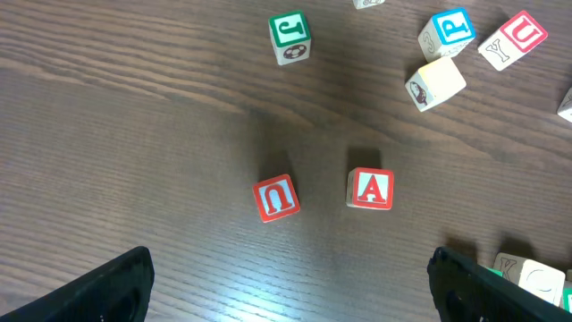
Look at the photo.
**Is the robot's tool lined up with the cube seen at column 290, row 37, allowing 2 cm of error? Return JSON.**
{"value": false}

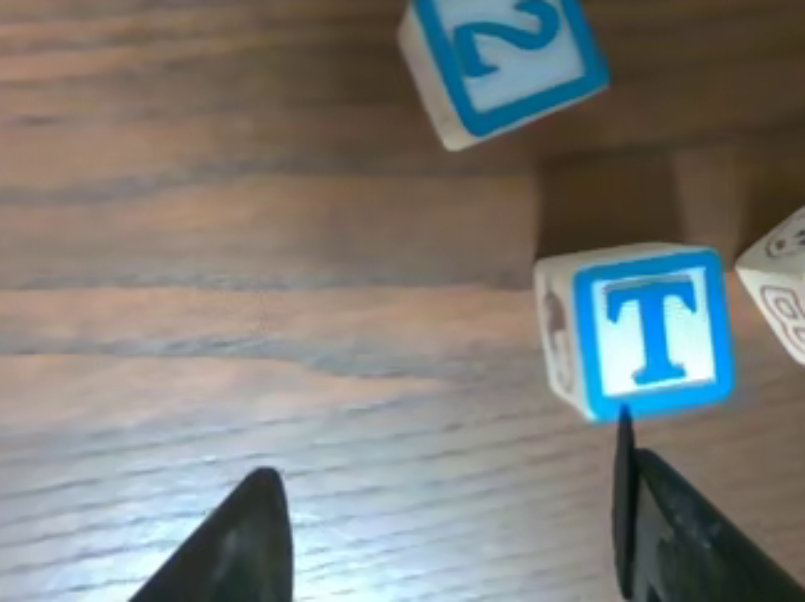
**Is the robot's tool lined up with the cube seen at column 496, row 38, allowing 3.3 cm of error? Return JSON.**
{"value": false}

